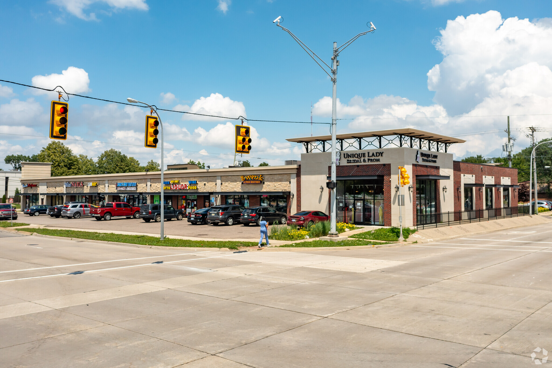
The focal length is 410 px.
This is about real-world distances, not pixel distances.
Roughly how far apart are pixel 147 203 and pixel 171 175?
6.51 m

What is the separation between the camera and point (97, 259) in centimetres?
1791

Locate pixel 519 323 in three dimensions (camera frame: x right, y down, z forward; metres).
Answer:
(4.78, 2.73, 8.10)

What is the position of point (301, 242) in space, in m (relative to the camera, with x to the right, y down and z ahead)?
(1.48, 3.37, 23.69)

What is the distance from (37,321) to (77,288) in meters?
3.33

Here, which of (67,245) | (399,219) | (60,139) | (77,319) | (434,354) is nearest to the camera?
(434,354)

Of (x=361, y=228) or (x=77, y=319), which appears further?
(x=361, y=228)

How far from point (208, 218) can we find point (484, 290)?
2763 cm

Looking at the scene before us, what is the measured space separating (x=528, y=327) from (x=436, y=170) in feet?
94.3

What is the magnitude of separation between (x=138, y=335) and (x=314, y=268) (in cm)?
872

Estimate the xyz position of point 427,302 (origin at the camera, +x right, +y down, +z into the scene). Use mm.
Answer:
(3600, 2806, 9797)

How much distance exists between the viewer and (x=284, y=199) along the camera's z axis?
39.6m

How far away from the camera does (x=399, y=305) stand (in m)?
9.48

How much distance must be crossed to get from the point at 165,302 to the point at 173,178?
4136cm

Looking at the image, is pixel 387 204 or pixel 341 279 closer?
pixel 341 279

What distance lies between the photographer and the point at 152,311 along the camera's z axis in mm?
9133

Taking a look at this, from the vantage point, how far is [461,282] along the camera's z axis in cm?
1226

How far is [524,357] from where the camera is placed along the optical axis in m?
6.28

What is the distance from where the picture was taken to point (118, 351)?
659 centimetres

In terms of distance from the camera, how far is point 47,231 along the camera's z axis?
3133 centimetres

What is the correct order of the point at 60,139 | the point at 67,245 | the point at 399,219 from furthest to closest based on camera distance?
the point at 399,219
the point at 67,245
the point at 60,139

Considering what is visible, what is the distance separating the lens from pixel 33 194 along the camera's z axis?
70.2 meters

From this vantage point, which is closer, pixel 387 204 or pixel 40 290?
pixel 40 290
